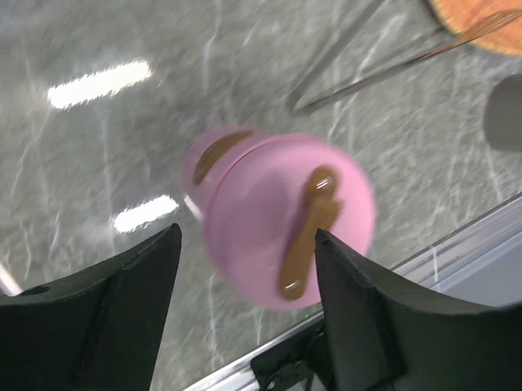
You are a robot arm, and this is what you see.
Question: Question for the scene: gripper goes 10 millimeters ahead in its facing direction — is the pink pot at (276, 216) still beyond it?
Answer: yes

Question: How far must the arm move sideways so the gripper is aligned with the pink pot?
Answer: right by 15 millimeters

